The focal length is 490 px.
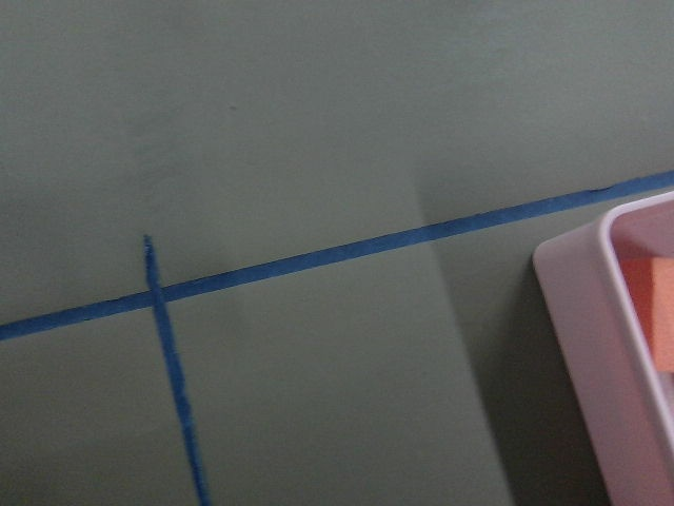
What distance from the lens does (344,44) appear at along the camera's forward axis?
33.3 centimetres

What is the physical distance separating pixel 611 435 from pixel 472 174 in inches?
6.96

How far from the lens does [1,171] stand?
0.321 metres

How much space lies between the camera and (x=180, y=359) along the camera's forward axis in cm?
31.5

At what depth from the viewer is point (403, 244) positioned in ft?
1.063

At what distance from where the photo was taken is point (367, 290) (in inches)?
12.65

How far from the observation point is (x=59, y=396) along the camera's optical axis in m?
0.312

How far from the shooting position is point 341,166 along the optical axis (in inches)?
12.88

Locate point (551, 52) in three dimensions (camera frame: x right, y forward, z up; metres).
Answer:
(0.147, 0.336, 0.140)

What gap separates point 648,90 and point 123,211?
1.194 feet

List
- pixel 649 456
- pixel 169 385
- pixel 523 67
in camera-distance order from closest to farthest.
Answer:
pixel 649 456
pixel 169 385
pixel 523 67

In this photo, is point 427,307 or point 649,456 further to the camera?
point 427,307

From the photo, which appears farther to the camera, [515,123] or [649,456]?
[515,123]

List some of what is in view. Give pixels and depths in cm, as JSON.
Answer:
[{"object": "orange block", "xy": [649, 306], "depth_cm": 31.5}]

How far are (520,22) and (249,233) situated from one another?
23.6 cm

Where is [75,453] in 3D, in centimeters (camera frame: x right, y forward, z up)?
(-16.6, 31.0, -12.6)

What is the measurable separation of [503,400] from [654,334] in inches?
4.14

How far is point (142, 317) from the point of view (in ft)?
1.038
